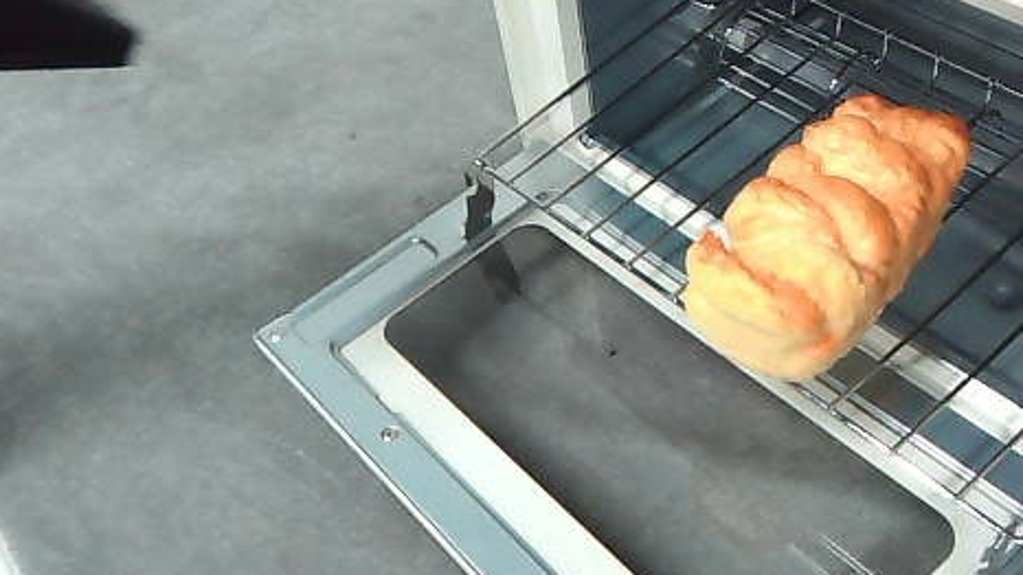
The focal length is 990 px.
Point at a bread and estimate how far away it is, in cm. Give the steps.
Position in the image: (819, 240)
Edge pixels: (723, 353), (932, 113)
Apparent size = √((932 − 723)² + (353 − 113)²) = 318 px
Actual size ≈ 10.0 cm
Depth = focal length × actual size / apparent size = 990 × 10.0 / 318 = 31.1 cm
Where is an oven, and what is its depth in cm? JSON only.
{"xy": [635, 492], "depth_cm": 39.7}
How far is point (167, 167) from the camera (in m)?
0.563
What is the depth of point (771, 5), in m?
0.471
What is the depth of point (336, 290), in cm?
46.0
